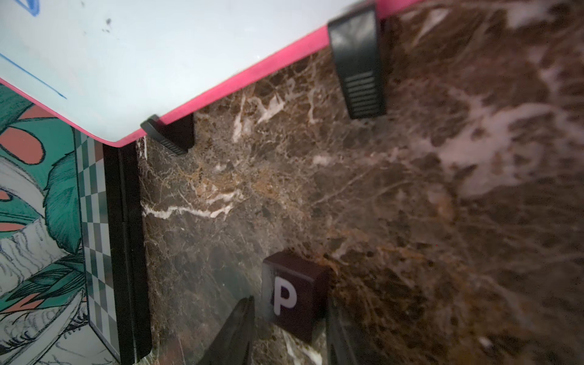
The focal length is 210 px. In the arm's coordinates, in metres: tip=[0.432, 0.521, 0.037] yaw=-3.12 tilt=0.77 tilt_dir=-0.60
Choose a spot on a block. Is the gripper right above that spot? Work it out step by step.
Block: pixel (295, 280)
Where the gripper would land: (290, 304)
Gap right in the picture: about 0.003 m
Gap up in the picture: about 0.012 m
Picture right, in the arm's axes = (cos(yaw), sin(yaw)) = (cos(-3.12), sin(-3.12)) = (-1.000, -0.022)
Picture up, in the arm's axes = (-sin(yaw), cos(yaw)) = (0.022, -1.000)
Move = gap right * picture right + gap up * picture up = 0.003 * (-1.000, -0.022) + 0.012 * (0.022, -1.000) = (-0.003, -0.012) m
New position = tip + move = (0.432, 0.521) + (-0.003, -0.012) = (0.429, 0.509) m
Distance to move = sqrt((-0.003)^2 + (-0.012)^2) = 0.012 m
Lined up (within 0.02 m)? 0.012 < 0.02, so yes
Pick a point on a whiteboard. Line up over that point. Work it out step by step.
Whiteboard: pixel (110, 61)
Where the gripper would land: (290, 304)
Gap right in the picture: about -0.086 m
Gap up in the picture: about 0.111 m
Picture right, in the arm's axes = (cos(yaw), sin(yaw)) = (cos(-3.12), sin(-3.12)) = (-1.000, -0.022)
Picture up, in the arm's axes = (-sin(yaw), cos(yaw)) = (0.022, -1.000)
Move = gap right * picture right + gap up * picture up = -0.086 * (-1.000, -0.022) + 0.111 * (0.022, -1.000) = (0.088, -0.109) m
New position = tip + move = (0.432, 0.521) + (0.088, -0.109) = (0.520, 0.412) m
Distance to move = sqrt(0.088^2 + (-0.109)^2) = 0.140 m
Lined up before moving (within 0.02 m)? 0.140 >= 0.02, so no
